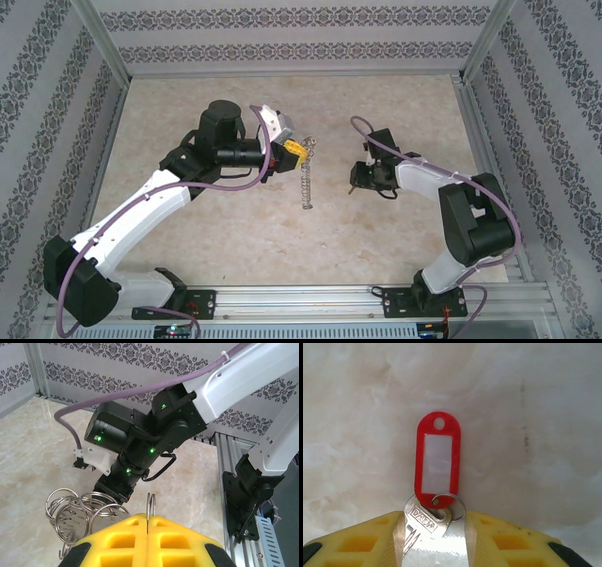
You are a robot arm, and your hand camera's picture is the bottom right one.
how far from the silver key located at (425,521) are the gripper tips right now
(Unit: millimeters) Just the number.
19

